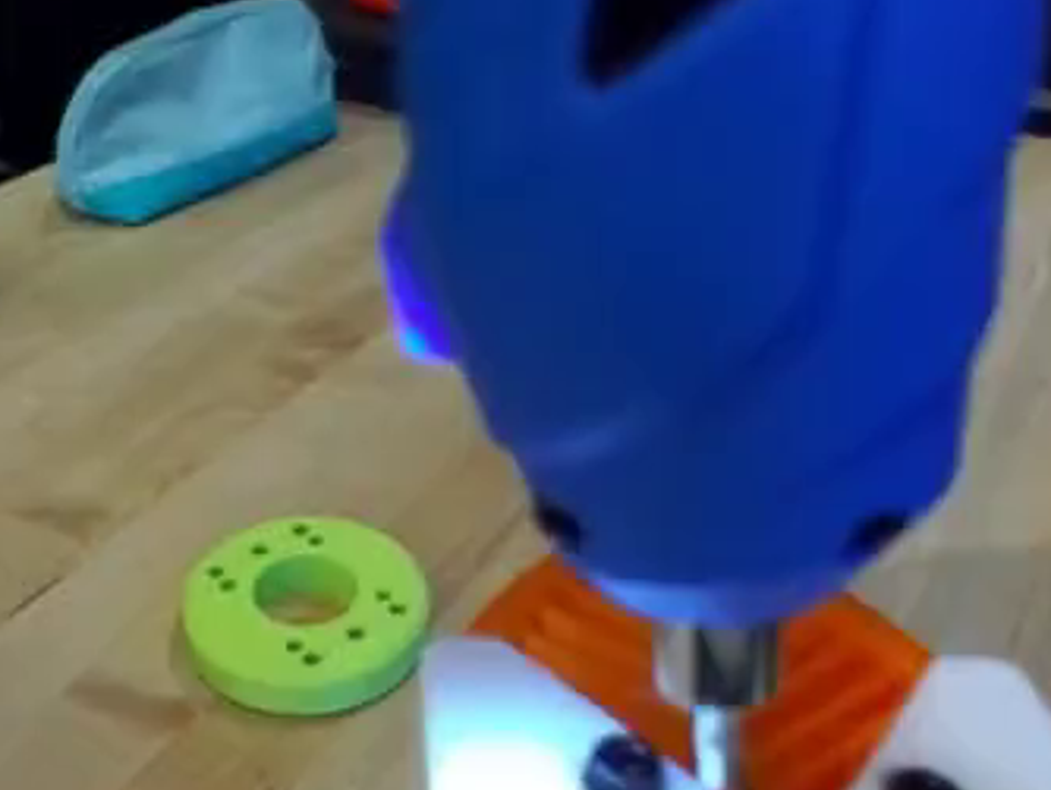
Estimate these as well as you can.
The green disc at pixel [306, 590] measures 0.085 meters across.
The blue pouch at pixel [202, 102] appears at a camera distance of 0.722 meters.
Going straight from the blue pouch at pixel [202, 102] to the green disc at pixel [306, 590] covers 0.418 meters.
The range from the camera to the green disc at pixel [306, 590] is 0.427 meters.
